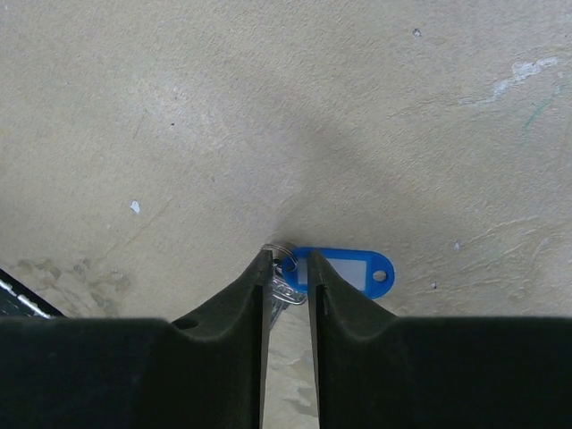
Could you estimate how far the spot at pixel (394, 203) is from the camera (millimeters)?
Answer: About 139mm.
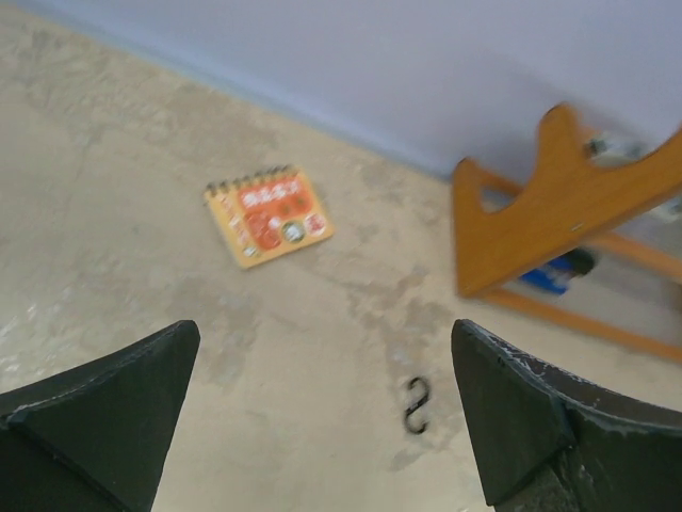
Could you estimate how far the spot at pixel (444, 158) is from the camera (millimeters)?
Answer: About 537mm.
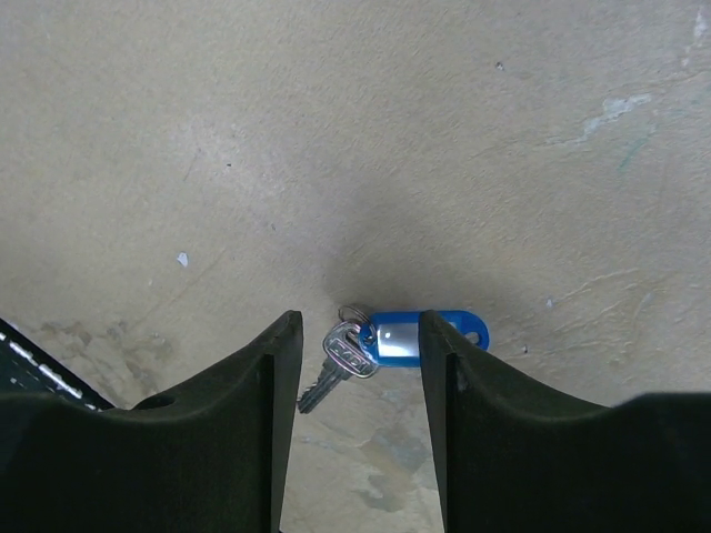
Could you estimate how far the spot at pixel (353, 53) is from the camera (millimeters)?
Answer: About 141mm.
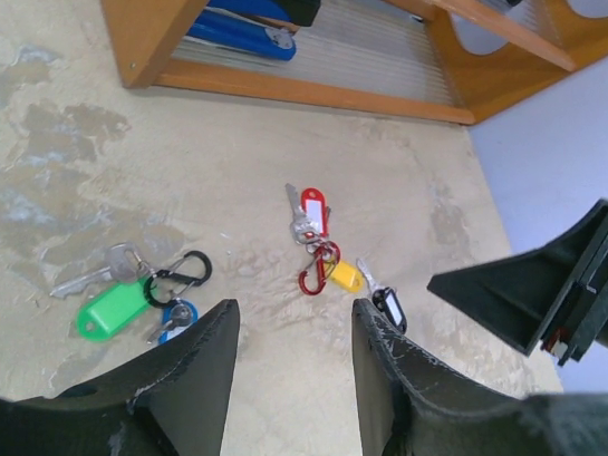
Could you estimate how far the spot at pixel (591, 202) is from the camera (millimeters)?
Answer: About 557mm.
